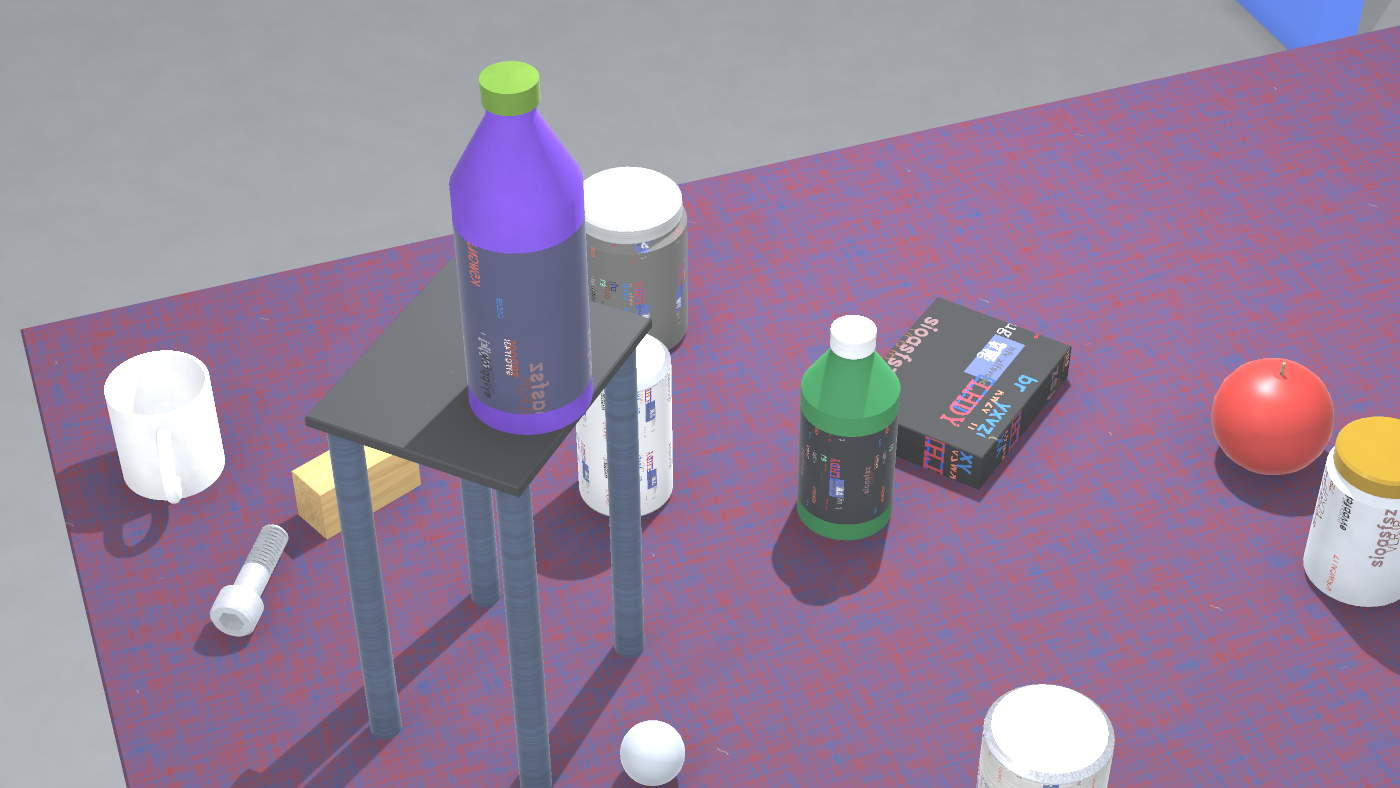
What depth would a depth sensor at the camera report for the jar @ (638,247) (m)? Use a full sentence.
From the viewpoint of this photo, the jar @ (638,247) is 1.63 m away.

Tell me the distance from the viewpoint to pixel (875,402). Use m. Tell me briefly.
Along the camera's viewing axis, pixel (875,402) is 1.49 m out.

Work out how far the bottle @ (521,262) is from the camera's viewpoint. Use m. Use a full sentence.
The distance between the lens and the bottle @ (521,262) is 1.16 m.

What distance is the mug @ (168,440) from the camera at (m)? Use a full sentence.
The camera's distance to the mug @ (168,440) comes out to 1.54 m.

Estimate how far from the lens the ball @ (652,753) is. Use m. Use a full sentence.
In camera coordinates, the ball @ (652,753) has a depth of 1.37 m.

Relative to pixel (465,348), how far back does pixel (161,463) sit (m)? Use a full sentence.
The depth of pixel (161,463) exceeds that of pixel (465,348) by 0.30 m.

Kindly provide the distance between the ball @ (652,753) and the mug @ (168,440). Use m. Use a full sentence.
A straight line from the ball @ (652,753) to the mug @ (168,440) would be 0.42 m long.

